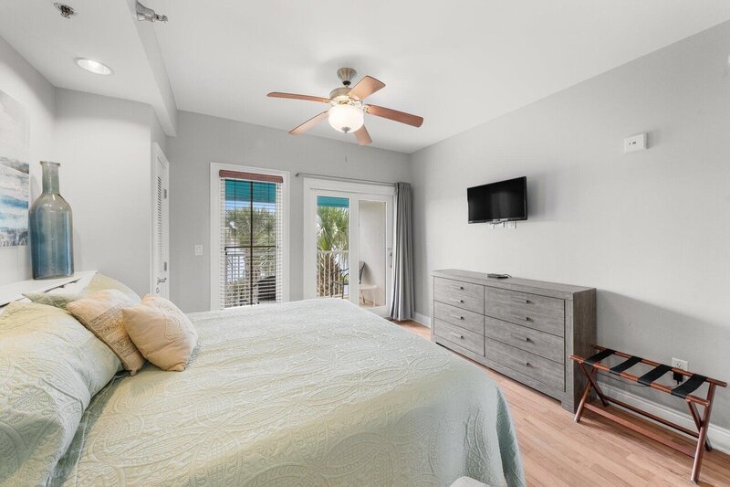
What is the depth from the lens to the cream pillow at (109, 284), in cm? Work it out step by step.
Opposite edges: (82, 290), (140, 299)
Physical size across the view ≈ 34.4 cm
Apparent size = √((140 − 82)² + (299 − 290)²) = 59 px
Focal length ≈ 300 px
Depth = focal length × physical size ÷ apparent size = 300 × 34.4 ÷ 59 = 174.9 cm
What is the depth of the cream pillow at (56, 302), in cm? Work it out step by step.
Opposite edges: (23, 295), (82, 296)
Physical size across the view ≈ 23.9 cm
Apparent size = √((82 − 23)² + (296 − 295)²) = 59 px
Depth = focal length × physical size ÷ apparent size = 300 × 23.9 ÷ 59 = 121.5 cm
